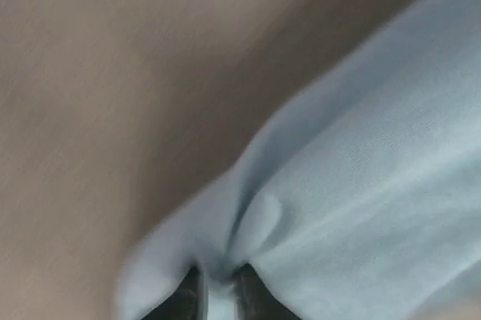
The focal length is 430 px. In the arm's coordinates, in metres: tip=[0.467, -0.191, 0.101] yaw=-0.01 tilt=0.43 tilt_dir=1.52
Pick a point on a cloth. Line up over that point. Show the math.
Cloth: at (419, 174)
Going straight down, the gripper lands at: (221, 176)
Offset right in the image ~ 0.088 m
Offset up in the image ~ 0.014 m
Image right, in the arm's axes = (cos(yaw), sin(yaw)) = (cos(-0.01), sin(-0.01)) = (1.000, -0.010)
Image up, in the arm's axes = (-sin(yaw), cos(yaw)) = (0.010, 1.000)
Move = offset right * image right + offset up * image up = 0.088 * (1.000, -0.010) + 0.014 * (0.010, 1.000) = (0.088, 0.013) m
Goal = tip + move = (0.467, -0.191) + (0.088, 0.013) = (0.555, -0.178) m
Distance to move = sqrt(0.088**2 + 0.013**2) = 0.089 m
Lined up before the move (within 0.02 m)? 0.089 >= 0.02, so no
